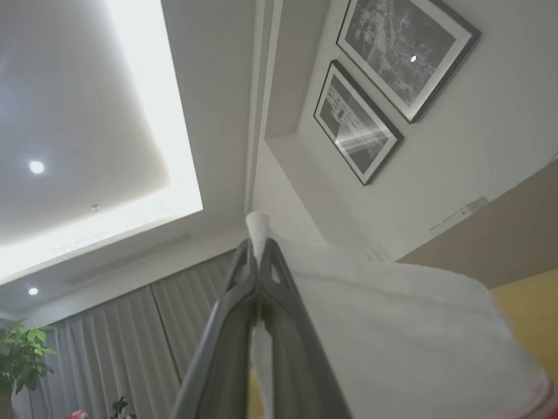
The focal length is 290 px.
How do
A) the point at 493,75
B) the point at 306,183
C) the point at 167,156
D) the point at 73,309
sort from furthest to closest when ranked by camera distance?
1. the point at 73,309
2. the point at 167,156
3. the point at 306,183
4. the point at 493,75

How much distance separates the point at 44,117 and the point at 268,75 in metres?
1.428

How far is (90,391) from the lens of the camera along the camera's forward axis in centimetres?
275.1

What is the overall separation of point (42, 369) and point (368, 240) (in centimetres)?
301.7

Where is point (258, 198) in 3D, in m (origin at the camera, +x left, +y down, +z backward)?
(0.211, -0.110, -2.960)

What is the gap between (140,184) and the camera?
253.9cm

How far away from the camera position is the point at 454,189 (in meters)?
1.264

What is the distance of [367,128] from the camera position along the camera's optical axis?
61.76 inches

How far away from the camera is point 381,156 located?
1.548 meters

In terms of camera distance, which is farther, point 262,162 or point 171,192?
point 171,192

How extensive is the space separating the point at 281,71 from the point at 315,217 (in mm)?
955

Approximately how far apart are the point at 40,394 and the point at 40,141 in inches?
108.91

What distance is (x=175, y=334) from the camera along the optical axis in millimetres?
3177

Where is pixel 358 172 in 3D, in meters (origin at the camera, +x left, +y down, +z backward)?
(-0.472, -0.220, -1.759)

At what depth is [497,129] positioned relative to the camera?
1037 millimetres

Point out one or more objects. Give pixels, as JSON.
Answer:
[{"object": "garment", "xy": [395, 338]}]

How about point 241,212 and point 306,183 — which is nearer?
point 306,183

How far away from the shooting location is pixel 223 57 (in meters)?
1.868
